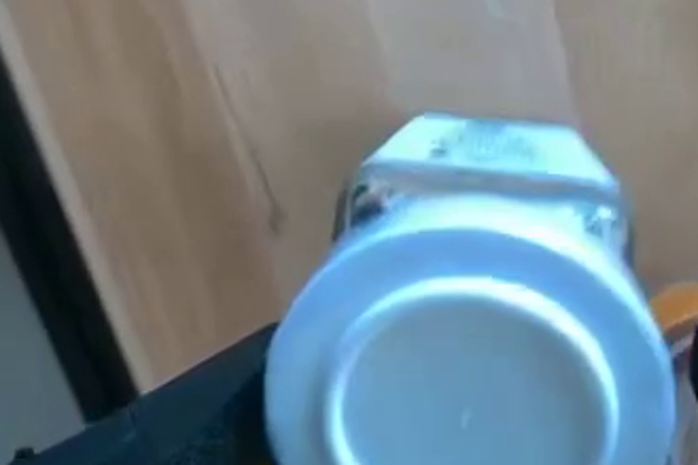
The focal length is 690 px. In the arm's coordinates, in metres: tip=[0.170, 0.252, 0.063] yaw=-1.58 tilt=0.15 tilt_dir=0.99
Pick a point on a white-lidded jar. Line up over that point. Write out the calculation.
White-lidded jar: at (467, 387)
Spot straight below the gripper: (503, 351)
Offset right in the image: about -0.003 m
Offset up in the image: about 0.011 m, ignoring height (the point only appears below the landing spot because of the viewpoint)
Image right, in the arm's axes = (cos(yaw), sin(yaw)) = (cos(-1.58), sin(-1.58)) = (-0.009, -1.000)
Image up, in the arm's axes = (-sin(yaw), cos(yaw)) = (1.000, -0.009)
Move = offset right * image right + offset up * image up = -0.003 * (-0.009, -1.000) + 0.011 * (1.000, -0.009) = (0.011, 0.003) m
Target = tip + move = (0.170, 0.252) + (0.011, 0.003) = (0.181, 0.255) m
Distance to move = sqrt(0.011^2 + 0.003^2) = 0.011 m
Lined up before the move (within 0.02 m)? 0.011 < 0.02, so yes
